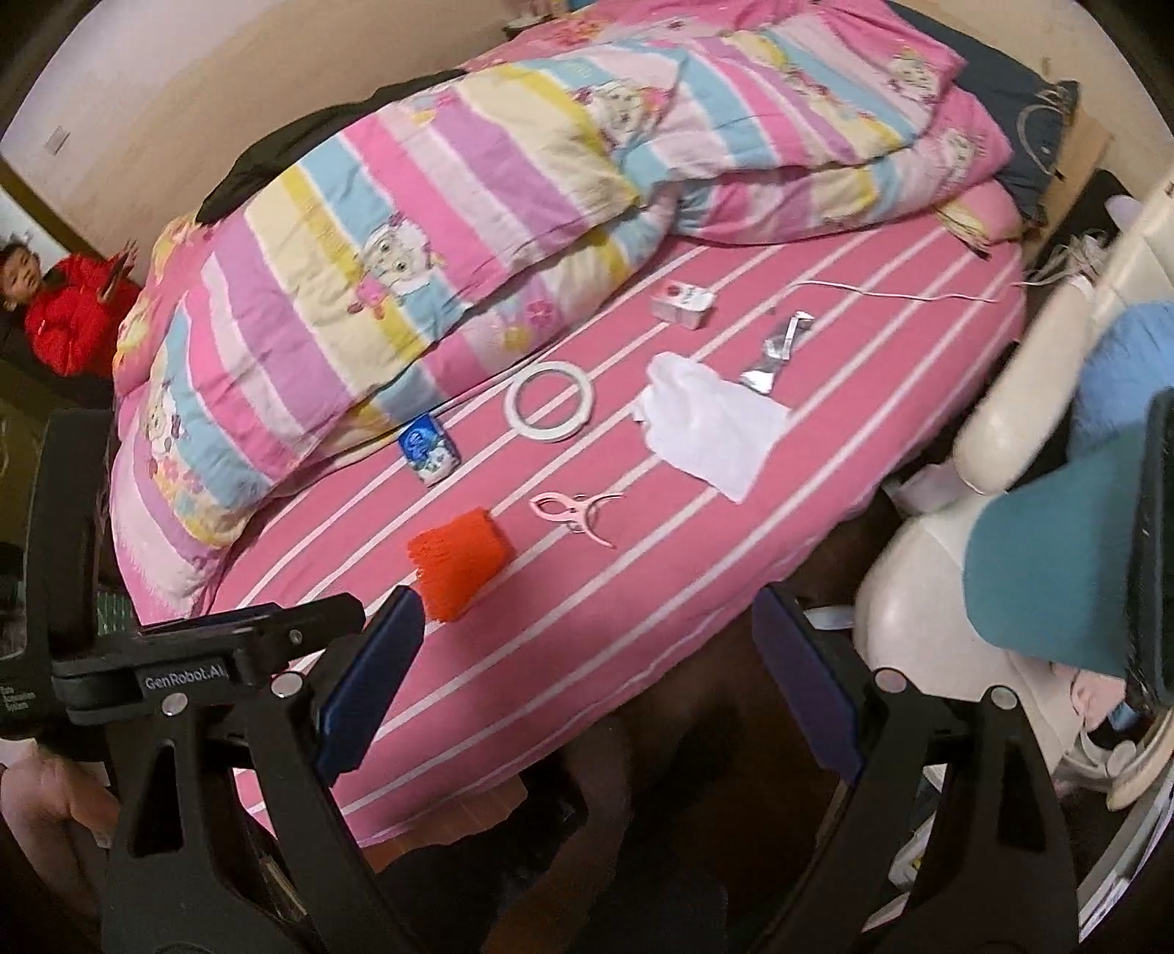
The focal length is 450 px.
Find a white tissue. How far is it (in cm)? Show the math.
Position in the image: (709, 428)
Edges: (645, 387), (767, 459)
Apparent span = sqrt((767 - 645)^2 + (459 - 387)^2) = 142 px
Actual span: about 15.5 cm
Depth = focal length * actual span / apparent span = 450 * 15.5 / 142 = 49.1 cm
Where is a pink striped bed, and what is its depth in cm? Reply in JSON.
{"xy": [808, 529], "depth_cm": 43.7}
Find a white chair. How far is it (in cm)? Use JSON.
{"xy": [925, 588], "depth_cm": 39.1}
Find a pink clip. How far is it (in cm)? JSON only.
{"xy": [580, 511], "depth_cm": 45.8}
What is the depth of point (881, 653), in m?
0.390
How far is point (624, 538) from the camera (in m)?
0.452
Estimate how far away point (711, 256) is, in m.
0.549
